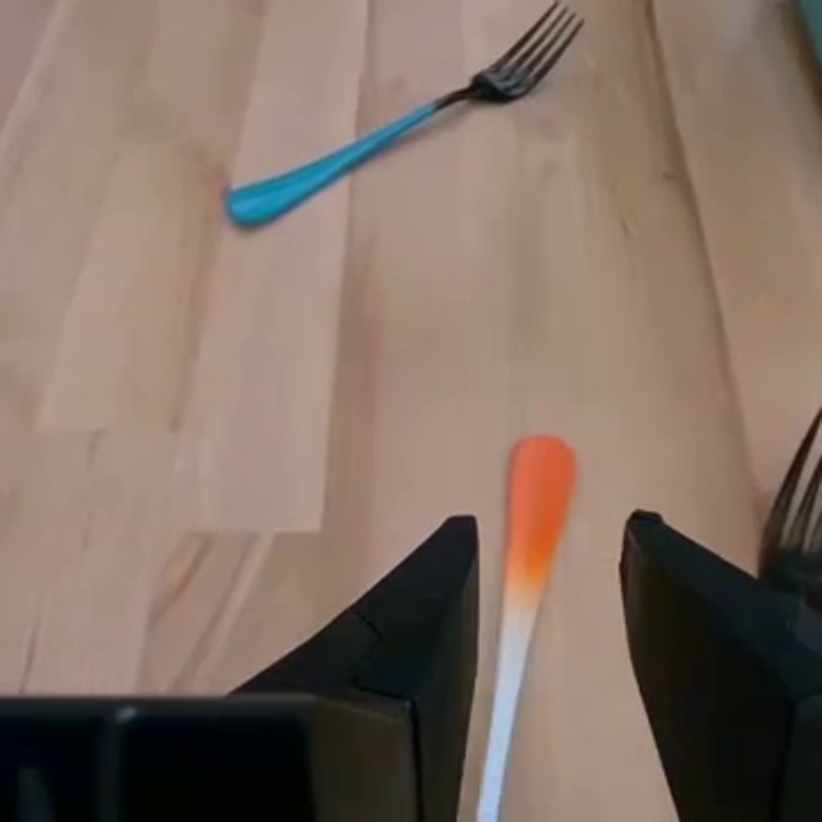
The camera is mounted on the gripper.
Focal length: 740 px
1. To point the jaws dead-on at the blue-handled fork at (x=505, y=81), how much should they move horizontally and vertically in the end effector's frame (millimeters)? Use signs: + is right and down.
[-3, -79]
2. With a tolerance of 18 mm, is the gripper pointed at the orange-tipped utensil at (x=542, y=469)?
Nope
